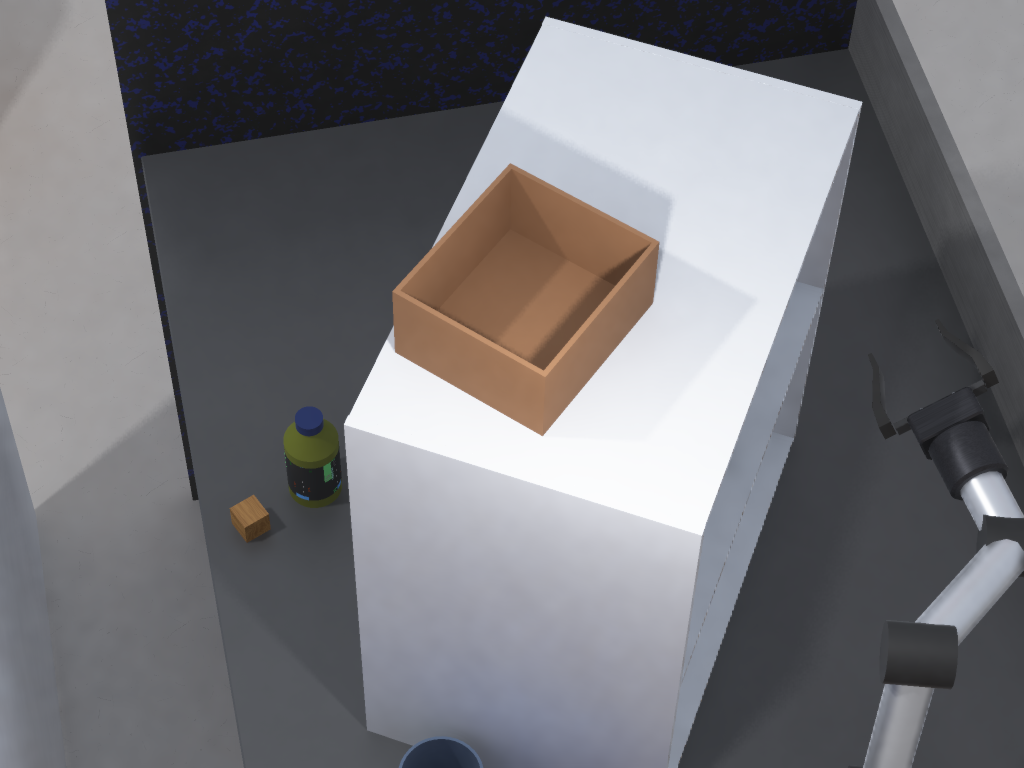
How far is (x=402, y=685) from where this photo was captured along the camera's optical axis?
2.291 meters

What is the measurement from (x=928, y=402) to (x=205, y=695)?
1.185 m

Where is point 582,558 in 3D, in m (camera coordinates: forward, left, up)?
(1.986, -0.060, -0.149)

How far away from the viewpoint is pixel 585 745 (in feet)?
7.396

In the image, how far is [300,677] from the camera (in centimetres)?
243.4

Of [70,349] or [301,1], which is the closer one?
[301,1]

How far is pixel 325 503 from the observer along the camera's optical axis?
2.556m

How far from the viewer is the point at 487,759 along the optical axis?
2.354 meters

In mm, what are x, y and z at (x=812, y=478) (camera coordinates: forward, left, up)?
(2591, -335, -105)

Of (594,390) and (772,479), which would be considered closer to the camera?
(594,390)

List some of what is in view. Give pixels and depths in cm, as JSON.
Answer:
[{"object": "bottle", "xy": [312, 459], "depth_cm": 248.3}]

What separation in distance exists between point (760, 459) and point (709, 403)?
1.014 ft

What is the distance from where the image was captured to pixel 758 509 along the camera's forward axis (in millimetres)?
2554

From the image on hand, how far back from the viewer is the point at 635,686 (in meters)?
2.128

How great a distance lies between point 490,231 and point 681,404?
0.233 meters

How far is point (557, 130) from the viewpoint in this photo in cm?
215.1

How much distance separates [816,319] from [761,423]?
193 millimetres

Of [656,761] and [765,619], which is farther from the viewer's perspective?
[765,619]
